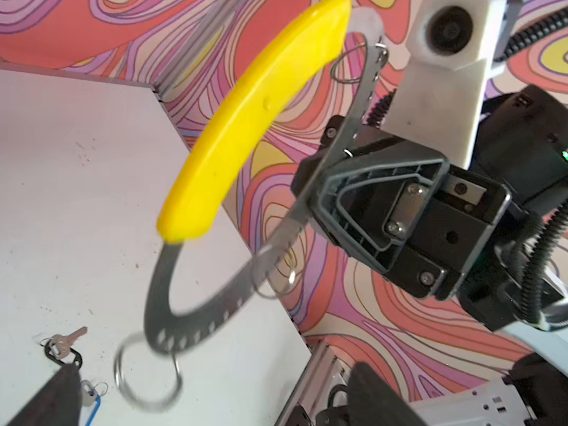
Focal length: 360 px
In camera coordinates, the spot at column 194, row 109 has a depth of 90.7cm.
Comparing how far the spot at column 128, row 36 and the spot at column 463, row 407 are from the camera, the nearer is the spot at column 463, row 407.
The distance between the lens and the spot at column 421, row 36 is 20.0cm.
